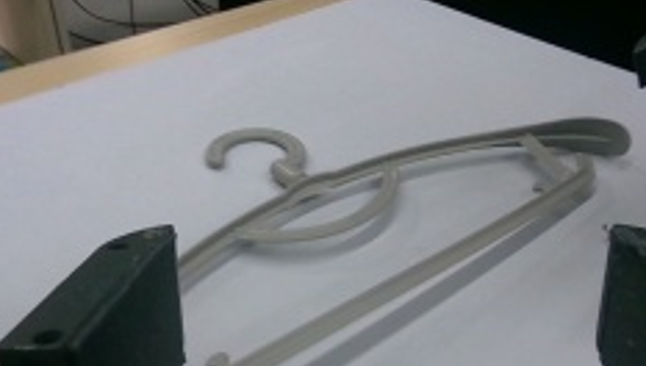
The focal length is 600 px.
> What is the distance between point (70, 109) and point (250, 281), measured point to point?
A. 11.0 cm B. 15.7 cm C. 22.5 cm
C. 22.5 cm
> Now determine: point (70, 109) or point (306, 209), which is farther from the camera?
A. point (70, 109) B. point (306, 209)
A. point (70, 109)
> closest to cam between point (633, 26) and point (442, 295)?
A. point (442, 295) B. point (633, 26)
A. point (442, 295)
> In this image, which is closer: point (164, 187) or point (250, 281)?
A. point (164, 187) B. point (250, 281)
B. point (250, 281)
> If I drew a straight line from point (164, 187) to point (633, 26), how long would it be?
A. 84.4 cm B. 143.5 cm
A. 84.4 cm
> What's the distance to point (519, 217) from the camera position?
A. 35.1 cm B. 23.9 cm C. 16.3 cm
A. 35.1 cm
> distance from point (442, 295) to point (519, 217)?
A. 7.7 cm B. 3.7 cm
A. 7.7 cm
